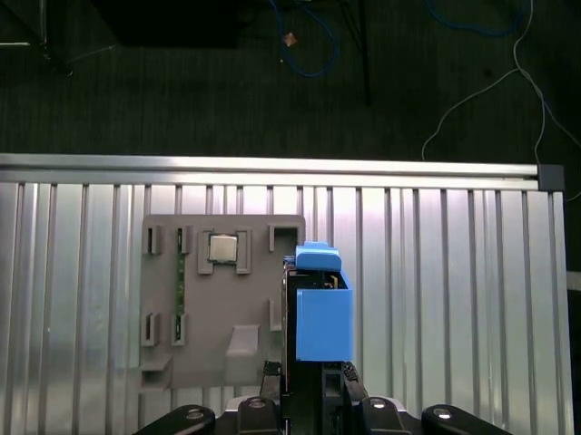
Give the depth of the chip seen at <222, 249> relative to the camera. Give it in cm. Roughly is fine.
44 cm
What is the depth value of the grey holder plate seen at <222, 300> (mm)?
452 mm
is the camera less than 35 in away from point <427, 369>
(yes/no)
yes
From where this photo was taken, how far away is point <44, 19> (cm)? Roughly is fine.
122 cm
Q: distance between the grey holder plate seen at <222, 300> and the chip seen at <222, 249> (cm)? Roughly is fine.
7 cm
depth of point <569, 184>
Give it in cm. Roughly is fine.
136 cm
